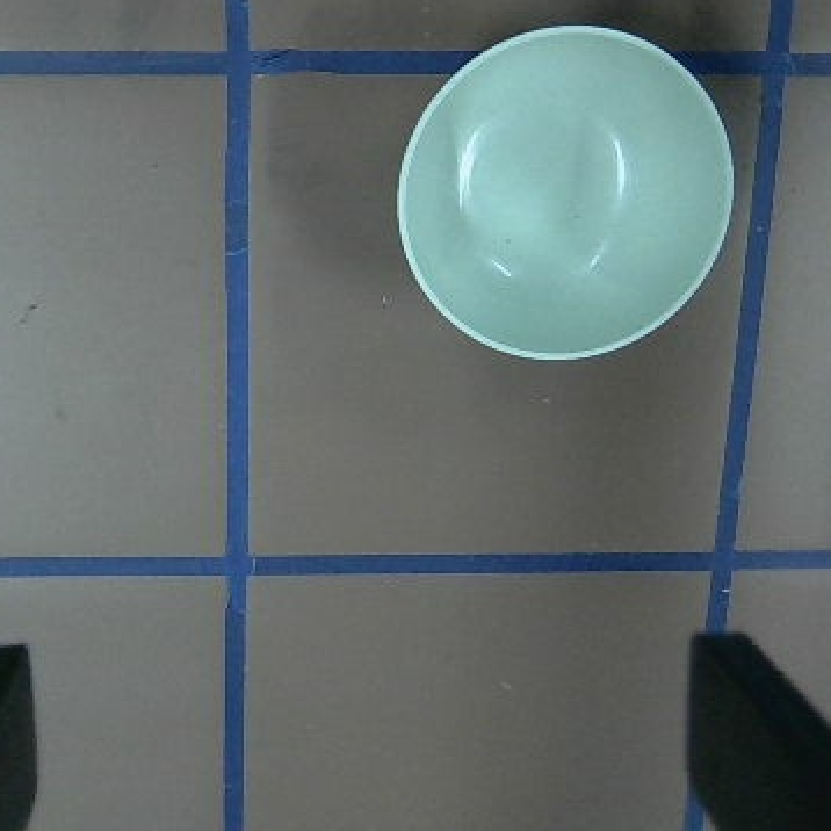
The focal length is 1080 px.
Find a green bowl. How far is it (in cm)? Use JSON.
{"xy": [565, 182], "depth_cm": 47.9}
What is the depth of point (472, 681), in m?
0.540
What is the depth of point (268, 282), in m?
0.493
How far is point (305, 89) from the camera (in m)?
0.475
